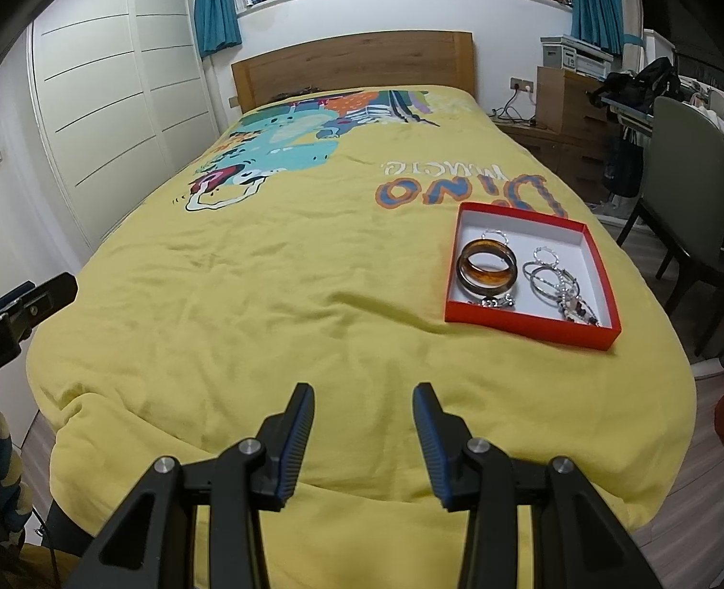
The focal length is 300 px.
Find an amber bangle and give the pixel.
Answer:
[487,268]

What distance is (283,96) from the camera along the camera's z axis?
1.559 meters

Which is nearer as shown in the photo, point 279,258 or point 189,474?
point 189,474

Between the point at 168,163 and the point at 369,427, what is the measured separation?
1.847 meters

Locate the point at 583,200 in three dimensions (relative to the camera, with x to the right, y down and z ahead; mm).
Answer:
(1437, -644, 1448)

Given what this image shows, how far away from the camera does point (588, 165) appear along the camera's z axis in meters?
1.284

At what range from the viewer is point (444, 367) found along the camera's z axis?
259 millimetres

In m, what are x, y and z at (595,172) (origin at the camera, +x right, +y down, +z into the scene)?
(1.450, -0.797, 1.293)

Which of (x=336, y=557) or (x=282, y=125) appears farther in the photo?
(x=282, y=125)

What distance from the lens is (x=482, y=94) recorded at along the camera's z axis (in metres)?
1.480

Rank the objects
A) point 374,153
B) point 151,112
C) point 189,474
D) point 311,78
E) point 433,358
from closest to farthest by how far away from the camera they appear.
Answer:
1. point 189,474
2. point 433,358
3. point 374,153
4. point 151,112
5. point 311,78

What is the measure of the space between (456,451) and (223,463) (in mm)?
66

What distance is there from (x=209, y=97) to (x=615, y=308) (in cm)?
246.1

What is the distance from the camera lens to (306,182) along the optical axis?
0.609 meters

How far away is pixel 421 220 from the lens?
442 millimetres

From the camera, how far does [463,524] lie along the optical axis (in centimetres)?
15.7

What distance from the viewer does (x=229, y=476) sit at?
5.9 cm

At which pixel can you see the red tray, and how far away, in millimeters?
[531,324], 257 millimeters

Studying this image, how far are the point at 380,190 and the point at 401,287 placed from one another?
0.895 ft

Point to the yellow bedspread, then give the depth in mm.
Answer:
[282,288], 367 mm
